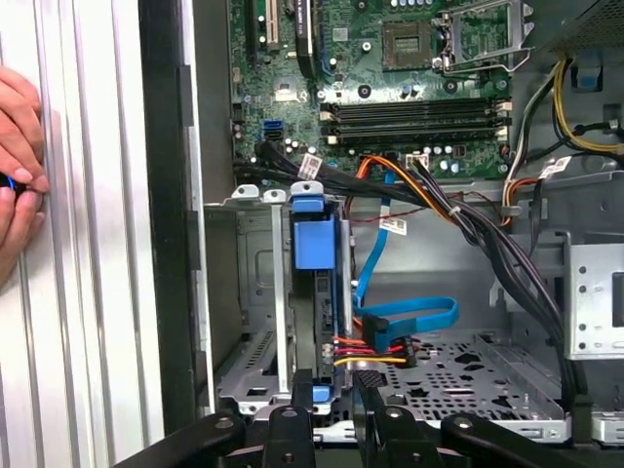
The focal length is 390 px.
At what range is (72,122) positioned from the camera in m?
0.388

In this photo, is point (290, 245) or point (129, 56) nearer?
point (290, 245)

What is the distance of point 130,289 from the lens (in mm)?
390

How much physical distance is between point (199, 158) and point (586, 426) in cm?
24.6

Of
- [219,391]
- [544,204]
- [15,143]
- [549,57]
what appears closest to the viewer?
[219,391]

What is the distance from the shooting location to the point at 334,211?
22.3cm

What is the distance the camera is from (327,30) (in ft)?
1.133

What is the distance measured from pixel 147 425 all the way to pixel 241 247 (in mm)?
215

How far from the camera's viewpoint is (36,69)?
1.274ft

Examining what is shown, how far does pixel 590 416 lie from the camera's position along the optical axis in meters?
0.197

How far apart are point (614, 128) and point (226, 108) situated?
34.2cm

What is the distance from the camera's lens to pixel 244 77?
35.2 centimetres

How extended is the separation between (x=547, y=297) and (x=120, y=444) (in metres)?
0.422

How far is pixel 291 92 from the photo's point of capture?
0.349 meters

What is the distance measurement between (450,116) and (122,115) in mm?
314

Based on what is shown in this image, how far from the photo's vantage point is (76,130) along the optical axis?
0.388 m

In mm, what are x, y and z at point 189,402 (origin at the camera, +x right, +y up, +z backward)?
(-65, -88, -208)

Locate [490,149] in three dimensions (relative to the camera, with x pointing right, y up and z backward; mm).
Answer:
(160, 80, -340)

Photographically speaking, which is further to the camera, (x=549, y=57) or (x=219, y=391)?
(x=549, y=57)

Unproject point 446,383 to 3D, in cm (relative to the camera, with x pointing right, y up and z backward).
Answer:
(9.7, -10.3, -27.4)

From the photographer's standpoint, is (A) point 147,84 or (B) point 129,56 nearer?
(A) point 147,84

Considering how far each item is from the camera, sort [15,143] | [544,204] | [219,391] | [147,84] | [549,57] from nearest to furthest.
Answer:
[147,84]
[219,391]
[544,204]
[549,57]
[15,143]

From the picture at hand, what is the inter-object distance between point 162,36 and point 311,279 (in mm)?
150
